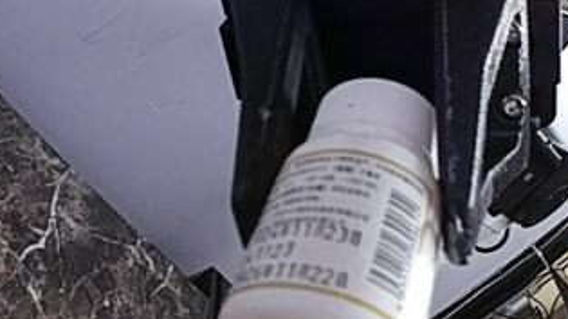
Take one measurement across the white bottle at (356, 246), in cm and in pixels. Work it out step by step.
Real size ~ 3.1 cm
Opposite edges: (264, 209), (433, 277)
Size in the image = sqrt((433 - 264)**2 + (277 - 209)**2) = 182 px
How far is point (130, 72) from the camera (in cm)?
73.5
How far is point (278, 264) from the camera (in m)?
0.09
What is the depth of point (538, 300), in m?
0.83
